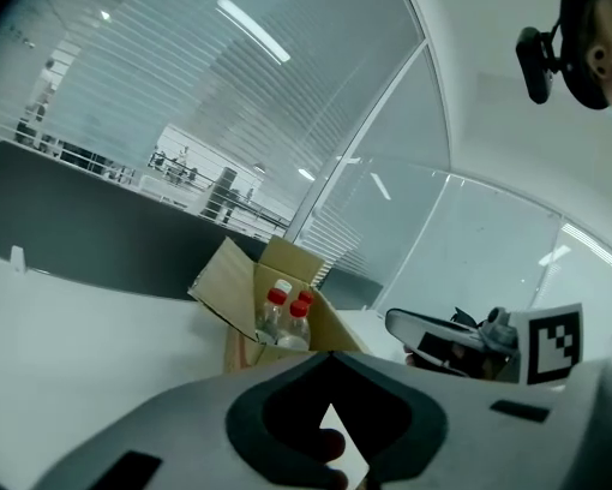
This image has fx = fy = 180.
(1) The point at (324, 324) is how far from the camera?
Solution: Approximately 42.2 centimeters.
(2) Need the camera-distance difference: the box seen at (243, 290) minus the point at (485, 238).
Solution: Approximately -83.3 centimeters.
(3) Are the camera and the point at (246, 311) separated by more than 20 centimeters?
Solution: Yes.
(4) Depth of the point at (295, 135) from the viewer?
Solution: Approximately 54.2 centimeters.
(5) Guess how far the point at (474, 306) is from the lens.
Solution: Approximately 105.1 centimeters.
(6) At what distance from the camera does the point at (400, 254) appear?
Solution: Approximately 138.5 centimeters.
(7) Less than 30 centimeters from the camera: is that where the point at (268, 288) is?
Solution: No.
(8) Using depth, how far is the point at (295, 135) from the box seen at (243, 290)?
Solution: Approximately 49.9 centimeters.
